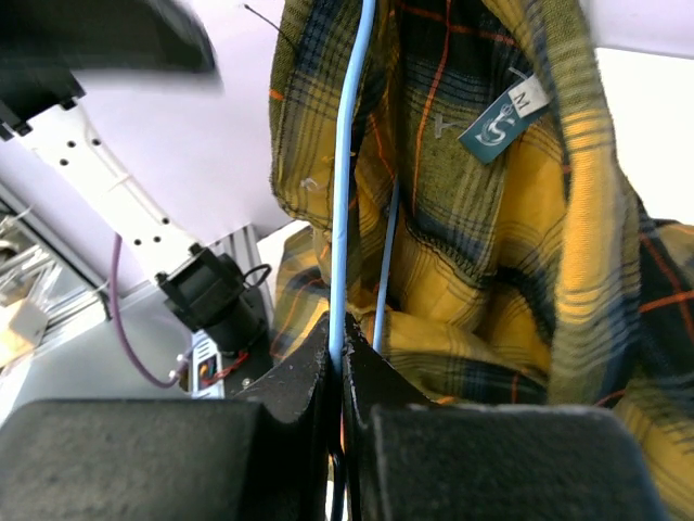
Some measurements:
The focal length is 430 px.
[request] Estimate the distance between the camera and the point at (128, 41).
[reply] 99 mm
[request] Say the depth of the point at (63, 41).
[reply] 105 mm
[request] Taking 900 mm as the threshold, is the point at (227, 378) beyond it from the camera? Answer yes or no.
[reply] no
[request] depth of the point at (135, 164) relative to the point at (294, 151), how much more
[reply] 546 mm
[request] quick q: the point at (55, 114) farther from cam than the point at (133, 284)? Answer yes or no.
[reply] no
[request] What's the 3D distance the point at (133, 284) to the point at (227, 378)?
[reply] 388 mm
